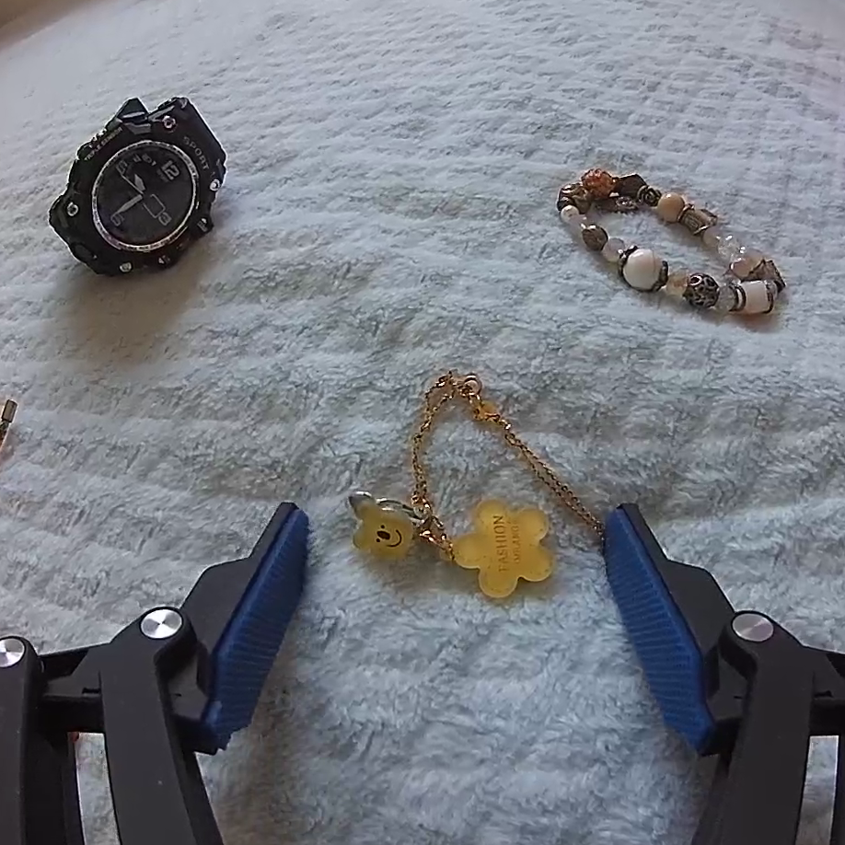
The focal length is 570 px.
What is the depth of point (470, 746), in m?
0.086
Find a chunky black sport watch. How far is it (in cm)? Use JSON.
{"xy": [138, 187], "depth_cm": 15.7}
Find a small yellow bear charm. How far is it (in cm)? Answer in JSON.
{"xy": [382, 527], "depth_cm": 11.0}
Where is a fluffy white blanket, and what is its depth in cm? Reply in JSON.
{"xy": [458, 79], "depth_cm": 24.2}
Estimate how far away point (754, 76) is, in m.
0.258
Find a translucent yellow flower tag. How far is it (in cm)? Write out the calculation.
Pixel: (504, 550)
Opposite edges: (458, 566), (549, 524)
Size in the image = sqrt((549 - 458)^2 + (566 - 524)^2) = 100 px
Actual size: about 2.0 cm
Distance from the camera = focal length * actual size / size in the image = 570 * 2.0 / 100 = 11.4 cm
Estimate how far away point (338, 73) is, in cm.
25.6
